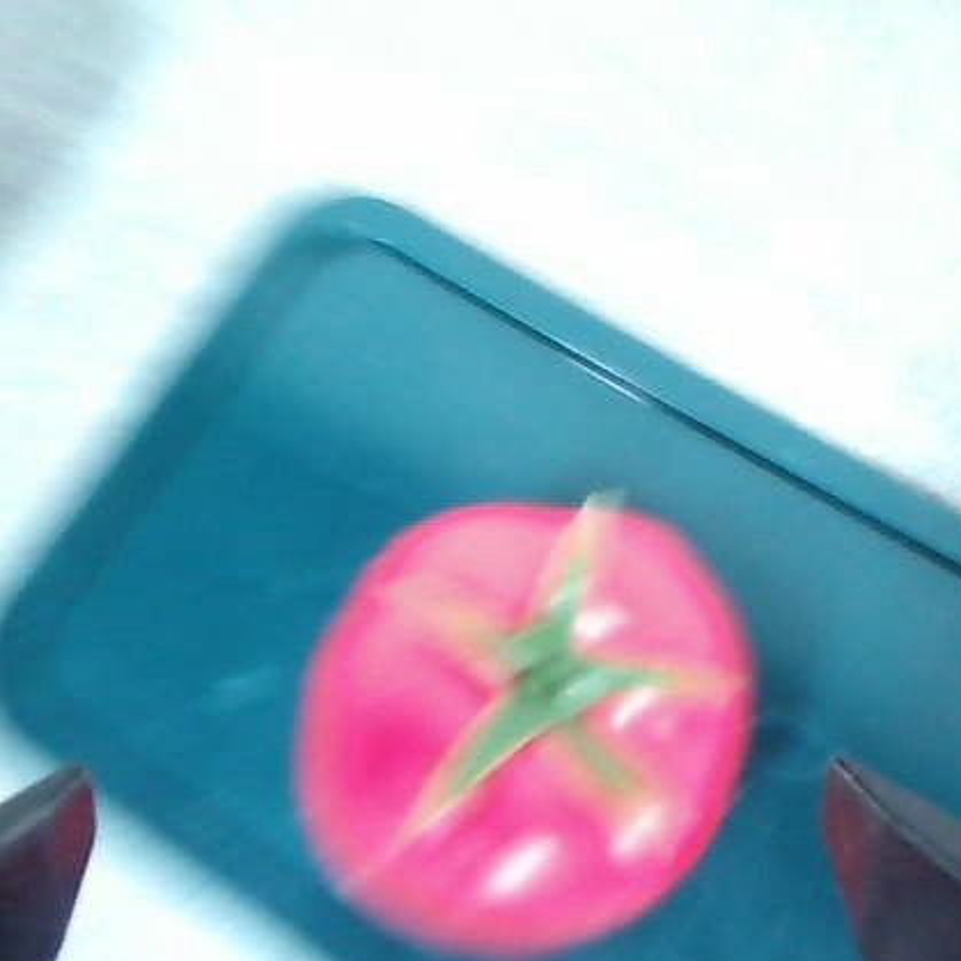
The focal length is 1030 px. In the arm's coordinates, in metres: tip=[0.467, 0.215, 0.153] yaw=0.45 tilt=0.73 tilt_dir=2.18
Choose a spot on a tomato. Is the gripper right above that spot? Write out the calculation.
Tomato: at (524, 728)
Where the gripper would land: (502, 828)
Error right in the picture ≈ 0.004 m
Error up in the picture ≈ 0.015 m
Picture right, in the arm's axes = (cos(yaw), sin(yaw)) = (cos(0.45), sin(0.45)) = (0.900, 0.435)
Picture up, in the arm's axes = (-sin(yaw), cos(yaw)) = (-0.435, 0.900)
Move = error right × picture right + error up × picture up = 0.004 × (0.900, 0.435) + 0.015 × (-0.435, 0.900) = (-0.003, 0.015) m
Target = tip + move = (0.467, 0.215) + (-0.003, 0.015) = (0.464, 0.230) m
Length of the move = √((-0.003)² + 0.015²) = 0.015 m
Lined up (within 0.02 m)? 0.015 < 0.02, so yes
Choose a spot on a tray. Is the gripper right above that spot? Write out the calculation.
Tray: at (166, 574)
Where the gripper would land: (502, 828)
Error right in the picture ≈ -0.087 m
Error up in the picture ≈ 0.064 m
Picture right, in the arm's axes = (cos(yaw), sin(yaw)) = (cos(0.45), sin(0.45)) = (0.900, 0.435)
Picture up, in the arm's axes = (-sin(yaw), cos(yaw)) = (-0.435, 0.900)
Move = error right × picture right + error up × picture up = -0.087 × (0.900, 0.435) + 0.064 × (-0.435, 0.900) = (-0.106, 0.020) m
Target = tip + move = (0.467, 0.215) + (-0.106, 0.020) = (0.361, 0.235) m
Length of the move = √((-0.106)² + 0.020²) = 0.108 m
Lined up (within 0.02 m)? 0.108 ≥ 0.02, so no
